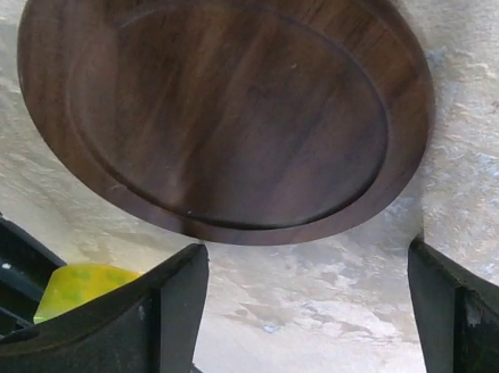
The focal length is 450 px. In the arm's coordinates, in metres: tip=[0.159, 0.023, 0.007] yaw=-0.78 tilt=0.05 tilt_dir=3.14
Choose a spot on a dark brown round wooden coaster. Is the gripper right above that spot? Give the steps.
Dark brown round wooden coaster: at (218, 76)
Going straight down, the gripper lands at: (307, 246)
Gap right in the picture ≈ -0.017 m
Gap up in the picture ≈ 0.074 m
Picture right, in the arm's axes = (cos(yaw), sin(yaw)) = (cos(-0.78), sin(-0.78)) = (0.711, -0.703)
Picture up, in the arm's axes = (-sin(yaw), cos(yaw)) = (0.703, 0.711)
Move = gap right × picture right + gap up × picture up = -0.017 × (0.711, -0.703) + 0.074 × (0.703, 0.711) = (0.040, 0.065) m
Target = tip + move = (0.159, 0.023) + (0.040, 0.065) = (0.199, 0.088) m
Distance to move = √(0.040² + 0.065²) = 0.076 m
Lined up (within 0.02 m)? 0.076 ≥ 0.02, so no
